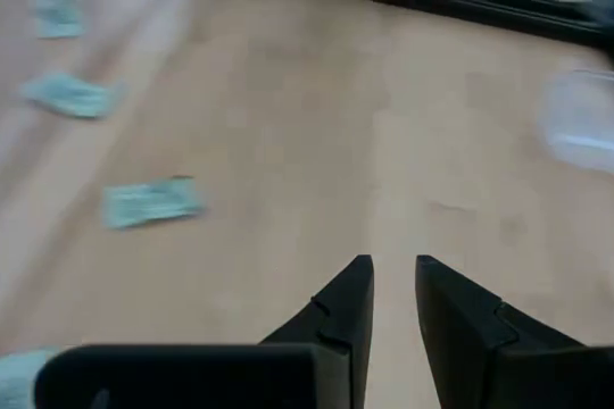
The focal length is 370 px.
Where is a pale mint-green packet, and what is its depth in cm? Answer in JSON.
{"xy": [73, 97], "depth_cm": 28.7}
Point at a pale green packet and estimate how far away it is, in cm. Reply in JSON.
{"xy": [139, 203], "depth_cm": 24.2}
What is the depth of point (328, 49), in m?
0.385
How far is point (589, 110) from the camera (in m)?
0.387
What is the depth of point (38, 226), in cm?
22.3
